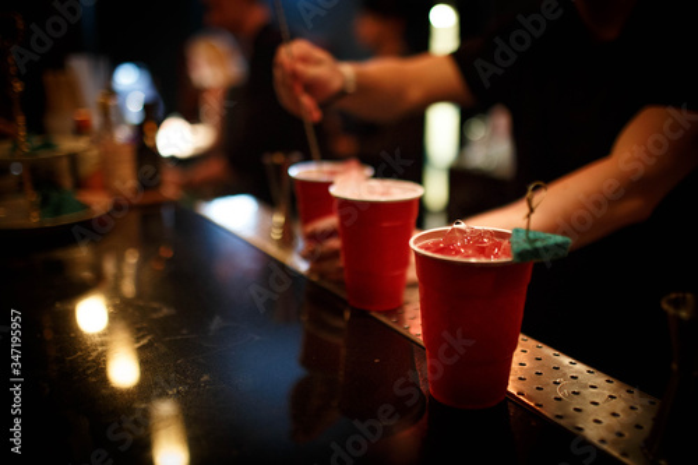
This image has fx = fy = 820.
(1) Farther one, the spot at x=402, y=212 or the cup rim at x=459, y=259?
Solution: spot at x=402, y=212
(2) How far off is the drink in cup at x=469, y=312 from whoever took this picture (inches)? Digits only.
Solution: 23.1
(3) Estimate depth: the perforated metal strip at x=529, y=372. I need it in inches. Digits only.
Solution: 25.6
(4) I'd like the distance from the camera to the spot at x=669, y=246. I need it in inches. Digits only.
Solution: 33.2
